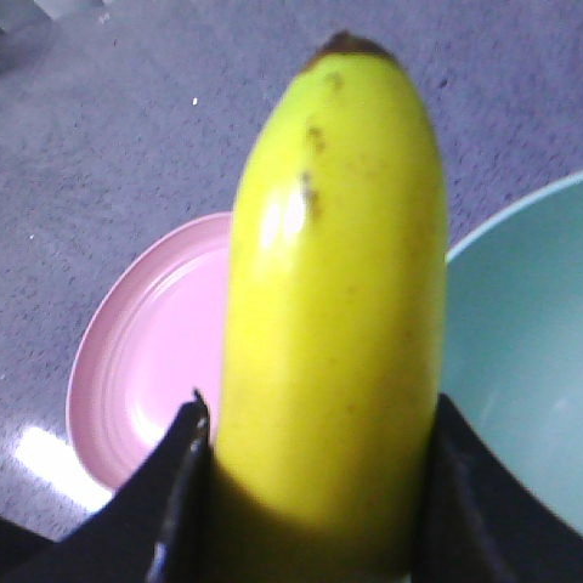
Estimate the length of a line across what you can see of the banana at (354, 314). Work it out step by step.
True span: about 3.2 cm
Edge pixels: (229, 303), (443, 322)
Apparent span = sqrt((443 - 229)^2 + (322 - 303)^2) = 215 px
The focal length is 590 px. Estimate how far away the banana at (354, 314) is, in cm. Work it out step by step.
Depth = focal length * true span / apparent span = 590 * 3.2 / 215 = 8.8 cm
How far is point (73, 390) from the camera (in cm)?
42.8
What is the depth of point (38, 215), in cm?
66.6
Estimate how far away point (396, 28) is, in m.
0.478
